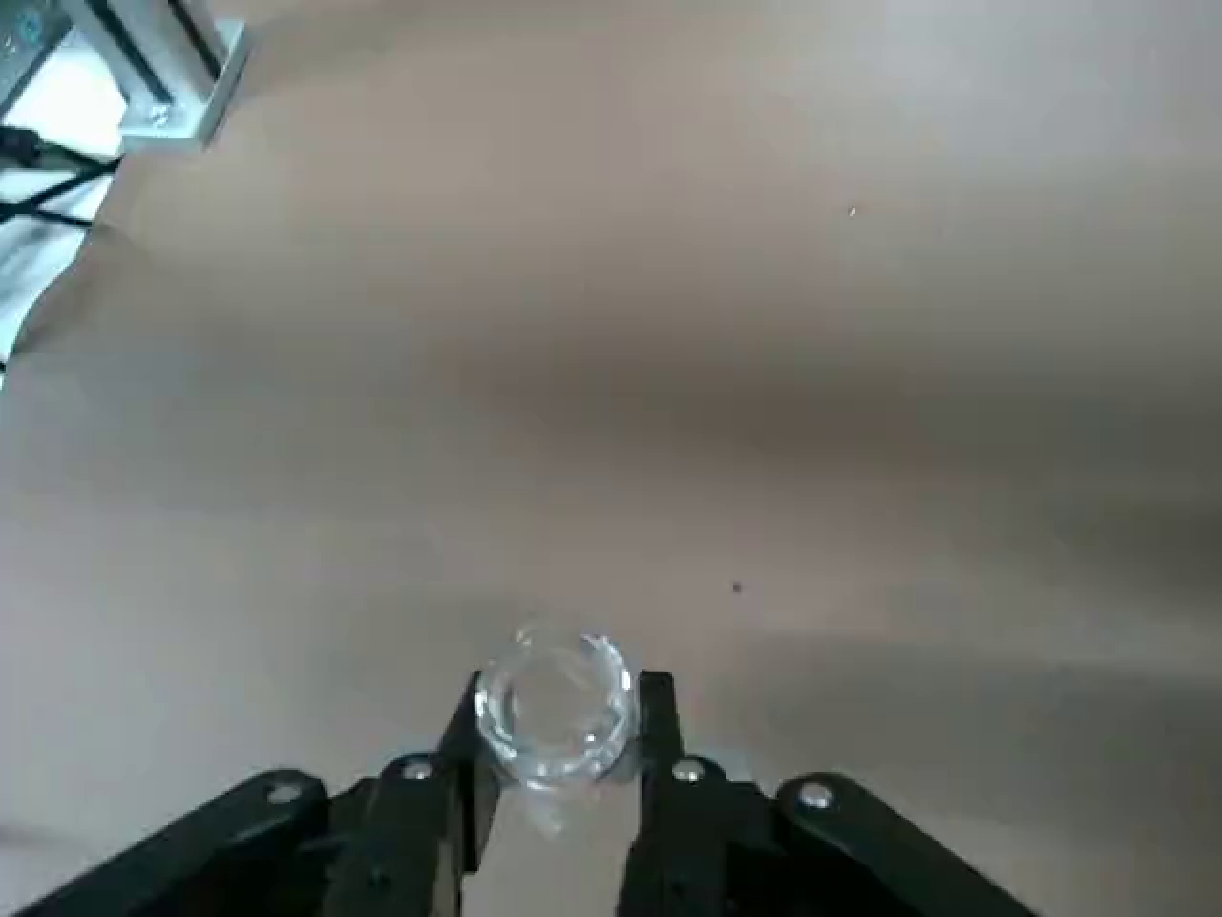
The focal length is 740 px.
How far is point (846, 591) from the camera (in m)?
0.253
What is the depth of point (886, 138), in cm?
33.3
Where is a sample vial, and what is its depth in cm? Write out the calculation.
Position in the image: (554, 707)
Edge pixels: (474, 708), (638, 708)
Apparent size = 638 − 474 = 164 px
True size ≈ 2.9 cm
Distance from the camera = focal length × true size / apparent size = 740 × 2.9 / 164 = 13.1 cm
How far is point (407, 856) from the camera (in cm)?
8.2
